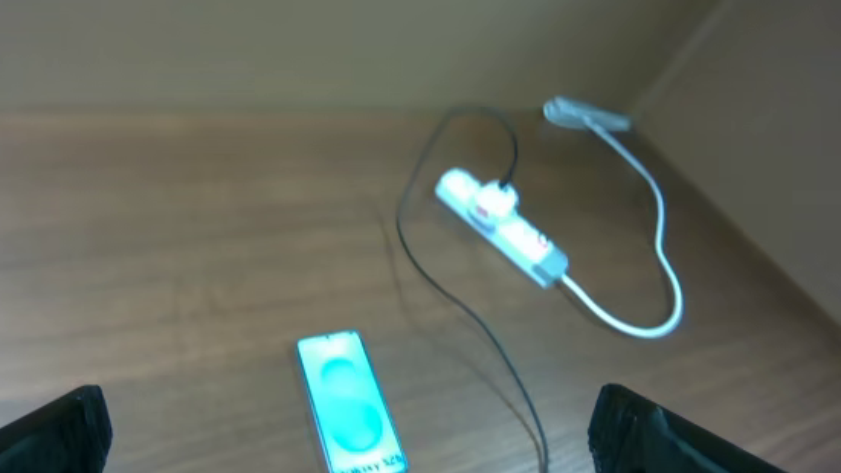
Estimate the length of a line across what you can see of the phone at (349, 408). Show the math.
Real size ≈ 7.0 cm
Edges: (313, 419), (383, 398)
Size in pixels = √((383 − 313)² + (419 − 398)²) = 73 px
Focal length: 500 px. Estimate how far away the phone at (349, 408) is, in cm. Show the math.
Depth = focal length × real size ÷ size in pixels = 500 × 7.0 ÷ 73 = 47.9 cm
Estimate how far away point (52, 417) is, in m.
0.078
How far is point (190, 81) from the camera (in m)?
0.663
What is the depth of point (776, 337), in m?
0.706
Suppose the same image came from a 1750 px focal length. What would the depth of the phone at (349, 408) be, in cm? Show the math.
Depth = focal length × real size ÷ size in pixels = 1750 × 7.0 ÷ 73 = 167.8 cm
